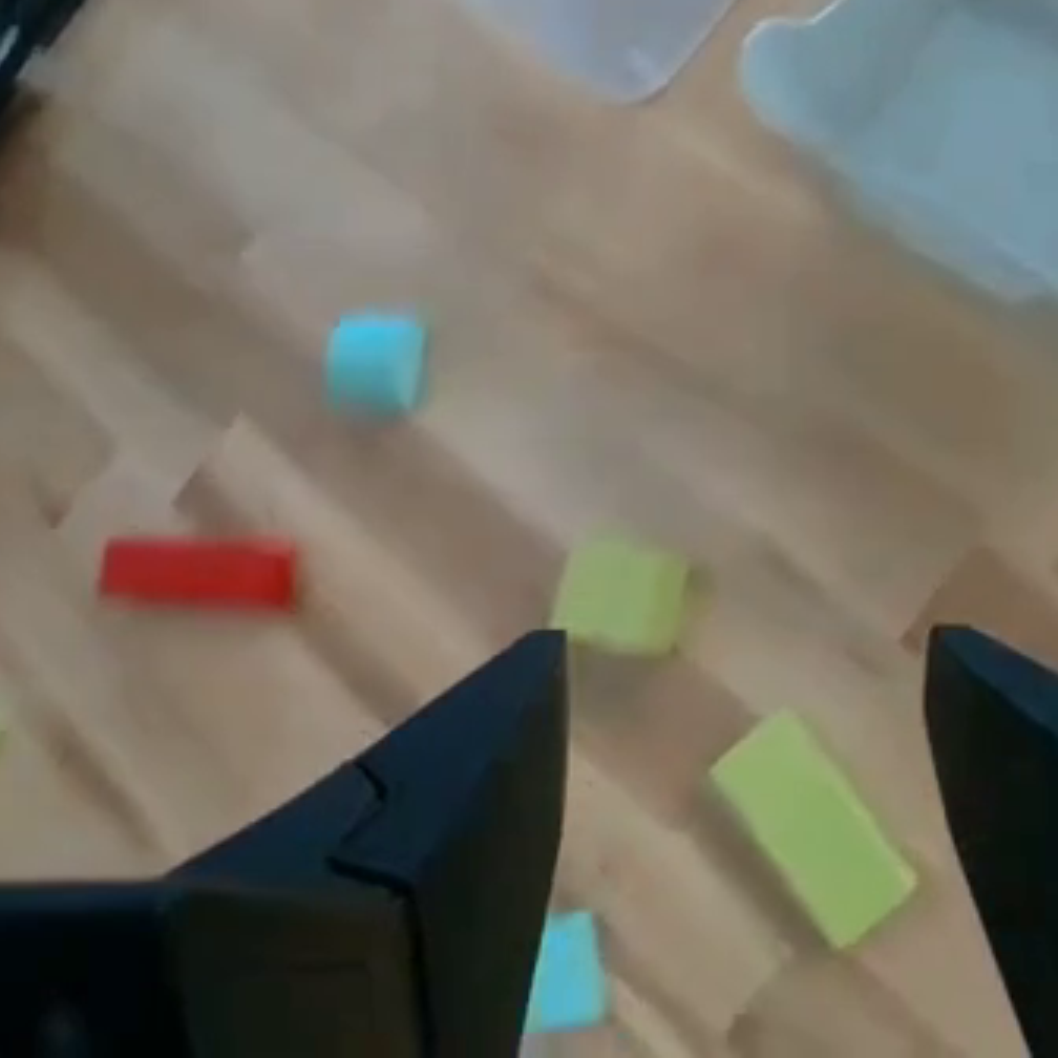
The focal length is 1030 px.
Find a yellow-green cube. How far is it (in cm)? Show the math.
Location: (621, 593)
Opposite edges: (561, 581), (684, 612)
Size in the image = √((684 − 561)² + (612 − 581)²) = 127 px
Actual size ≈ 3.9 cm
Depth = focal length × actual size ÷ size in the image = 1030 × 3.9 ÷ 127 = 31.6 cm
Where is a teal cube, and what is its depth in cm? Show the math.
Location: (376, 360)
Opposite edges: (374, 310), (374, 423)
Size in the image = 423 − 310 = 113 px
Actual size ≈ 4.2 cm
Depth = focal length × actual size ÷ size in the image = 1030 × 4.2 ÷ 113 = 38.3 cm
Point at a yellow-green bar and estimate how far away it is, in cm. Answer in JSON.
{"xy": [807, 829], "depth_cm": 28.7}
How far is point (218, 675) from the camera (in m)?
0.38
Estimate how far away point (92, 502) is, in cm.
41.3
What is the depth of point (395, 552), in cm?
36.5
